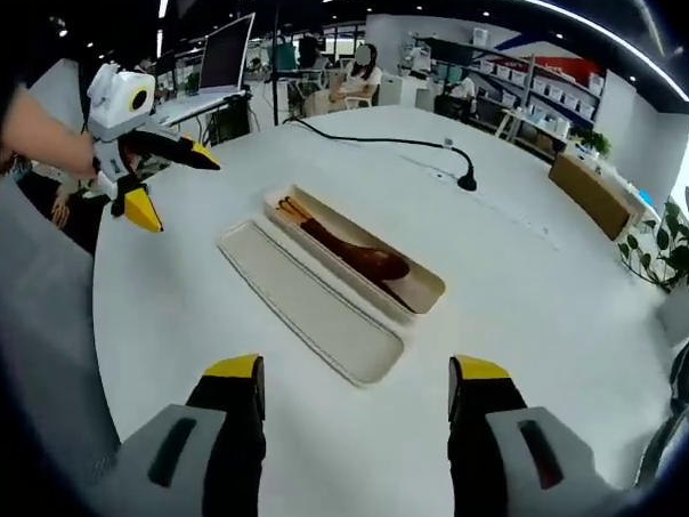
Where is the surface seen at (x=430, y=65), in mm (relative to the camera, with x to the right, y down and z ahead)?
(1577, -3571, 3197)

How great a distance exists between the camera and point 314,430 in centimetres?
14.1

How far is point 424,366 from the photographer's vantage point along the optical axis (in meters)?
0.176

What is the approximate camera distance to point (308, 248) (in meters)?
0.259

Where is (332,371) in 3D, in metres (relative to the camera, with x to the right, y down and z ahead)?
(-0.010, 0.089, 0.175)

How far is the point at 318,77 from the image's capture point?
2.541 m

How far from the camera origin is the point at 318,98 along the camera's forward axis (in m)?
1.973

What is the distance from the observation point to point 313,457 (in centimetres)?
12.6

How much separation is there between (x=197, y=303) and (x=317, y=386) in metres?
0.144

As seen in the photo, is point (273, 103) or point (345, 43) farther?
point (345, 43)

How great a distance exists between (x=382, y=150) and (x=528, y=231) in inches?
13.18

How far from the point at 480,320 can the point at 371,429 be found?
0.475 ft

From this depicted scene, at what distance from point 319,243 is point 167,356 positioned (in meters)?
0.192

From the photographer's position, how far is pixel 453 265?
254 millimetres

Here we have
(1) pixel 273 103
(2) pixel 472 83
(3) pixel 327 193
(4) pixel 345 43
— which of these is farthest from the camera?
(4) pixel 345 43

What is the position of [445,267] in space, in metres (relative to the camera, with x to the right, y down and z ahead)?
(0.112, 0.011, 0.252)

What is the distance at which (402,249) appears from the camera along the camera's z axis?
0.268 m

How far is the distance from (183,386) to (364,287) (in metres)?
0.189

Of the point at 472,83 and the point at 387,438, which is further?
the point at 472,83

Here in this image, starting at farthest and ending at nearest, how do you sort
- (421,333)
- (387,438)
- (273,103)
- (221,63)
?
(273,103) → (221,63) → (421,333) → (387,438)

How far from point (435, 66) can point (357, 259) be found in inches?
181.31

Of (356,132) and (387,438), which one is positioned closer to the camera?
(387,438)

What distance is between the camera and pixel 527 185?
16.97 inches
